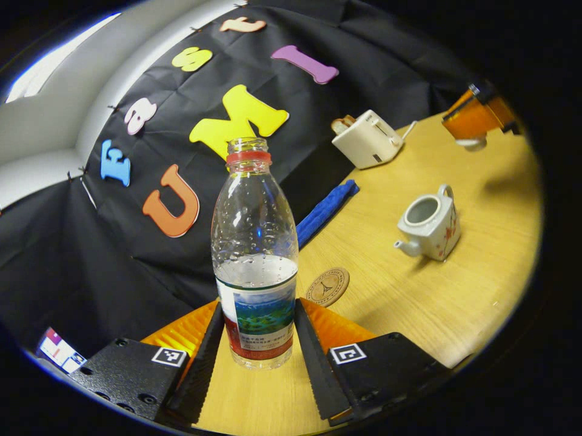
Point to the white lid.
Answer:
[471, 144]

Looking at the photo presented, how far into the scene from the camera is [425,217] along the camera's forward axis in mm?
160

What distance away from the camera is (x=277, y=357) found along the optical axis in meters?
0.113

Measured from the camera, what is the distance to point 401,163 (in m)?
0.425

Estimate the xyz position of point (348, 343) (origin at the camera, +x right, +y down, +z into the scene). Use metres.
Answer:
(0.033, 0.073, 0.078)

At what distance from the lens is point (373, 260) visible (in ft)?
0.834

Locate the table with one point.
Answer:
(419,302)

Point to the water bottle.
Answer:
[254, 260]

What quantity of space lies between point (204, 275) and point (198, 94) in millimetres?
938

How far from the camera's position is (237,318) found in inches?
4.05

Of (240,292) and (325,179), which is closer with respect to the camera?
(240,292)

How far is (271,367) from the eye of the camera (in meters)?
0.112

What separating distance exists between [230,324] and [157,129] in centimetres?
96.3

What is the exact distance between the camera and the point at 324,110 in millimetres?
620

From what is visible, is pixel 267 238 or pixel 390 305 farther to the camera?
pixel 390 305

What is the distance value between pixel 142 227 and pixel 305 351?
0.943 meters

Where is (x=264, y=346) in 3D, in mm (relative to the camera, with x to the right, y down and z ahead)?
(-14, 100, 105)

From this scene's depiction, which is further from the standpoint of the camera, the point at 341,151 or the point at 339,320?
the point at 341,151

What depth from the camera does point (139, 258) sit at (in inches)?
27.98

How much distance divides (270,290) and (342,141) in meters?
0.584
